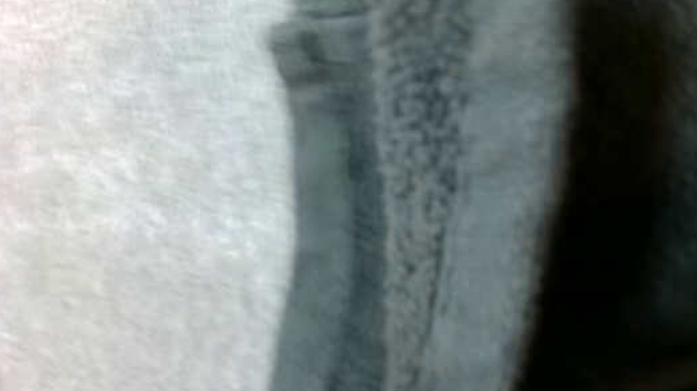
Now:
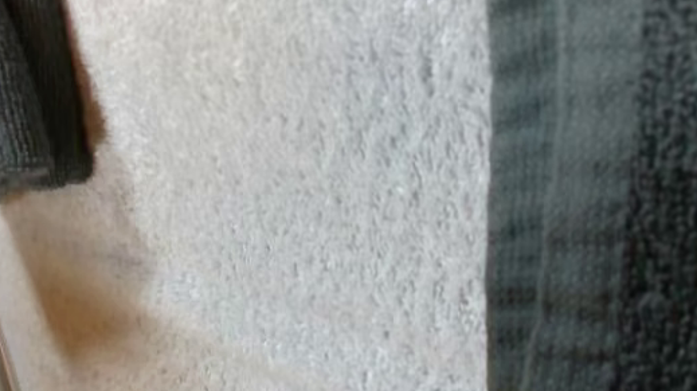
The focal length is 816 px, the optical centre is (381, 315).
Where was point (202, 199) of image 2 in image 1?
[65, 389]
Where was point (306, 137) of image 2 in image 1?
[158, 343]
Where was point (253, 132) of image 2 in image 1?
[111, 336]
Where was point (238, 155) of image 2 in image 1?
[98, 353]
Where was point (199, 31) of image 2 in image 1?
[63, 255]
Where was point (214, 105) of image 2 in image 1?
[77, 313]
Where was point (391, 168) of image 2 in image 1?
[227, 369]
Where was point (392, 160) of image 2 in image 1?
[228, 363]
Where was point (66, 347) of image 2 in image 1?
out of view
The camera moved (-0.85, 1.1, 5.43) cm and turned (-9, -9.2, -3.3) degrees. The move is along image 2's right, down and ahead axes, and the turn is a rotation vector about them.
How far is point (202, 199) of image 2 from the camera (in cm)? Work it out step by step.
In image 1: (65, 389)
Lens distortion: small
Without the rotation = (65, 389) rotated by (9, 9.2, 3.3) degrees = (208, 246)
Parallax in y = 246 - 199 = 47 px
Pixels from centre = 246 - 315 = -69 px
Depth = (focal length · move down - pixels from centre · move ahead) / parallax = (816 · 1.1 - (-69) · 5.43) / 47 = (897.6 - (-374.67)) / 47 = 1272.27 / 47 = 27.1 cm
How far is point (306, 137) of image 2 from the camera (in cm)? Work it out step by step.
In image 1: (158, 343)
Lens distortion: small
Without the rotation = (158, 343) rotated by (9, 9.2, 3.3) degrees = (295, 206)
Parallax in y = 206 - 137 = 69 px
Pixels from centre = 206 - 315 = -109 px
Depth = (focal length · move down - pixels from centre · move ahead) / parallax = (816 · 1.1 - (-109) · 5.43) / 69 = (897.6 - (-591.87)) / 69 = 1489.47 / 69 = 21.6 cm
